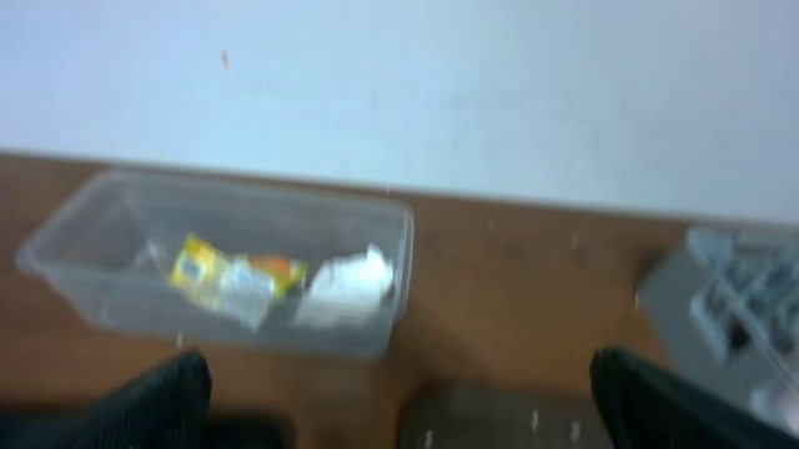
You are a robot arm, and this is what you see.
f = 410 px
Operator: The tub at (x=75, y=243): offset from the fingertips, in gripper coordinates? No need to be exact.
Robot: Left by 30 centimetres / down by 10 centimetres / forward by 25 centimetres.
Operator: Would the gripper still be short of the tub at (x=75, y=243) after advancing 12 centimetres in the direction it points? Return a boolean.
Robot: True
